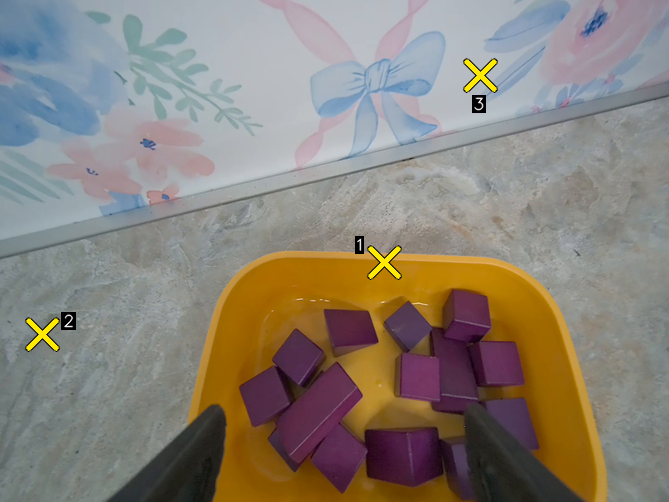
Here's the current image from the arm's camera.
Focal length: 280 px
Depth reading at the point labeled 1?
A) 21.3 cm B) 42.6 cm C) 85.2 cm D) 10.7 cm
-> A)
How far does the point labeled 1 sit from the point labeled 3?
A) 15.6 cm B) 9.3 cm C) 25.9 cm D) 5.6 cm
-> C)
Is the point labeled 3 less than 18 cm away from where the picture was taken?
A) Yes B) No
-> B)
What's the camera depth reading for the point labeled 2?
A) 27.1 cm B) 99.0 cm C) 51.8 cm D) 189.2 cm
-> A)
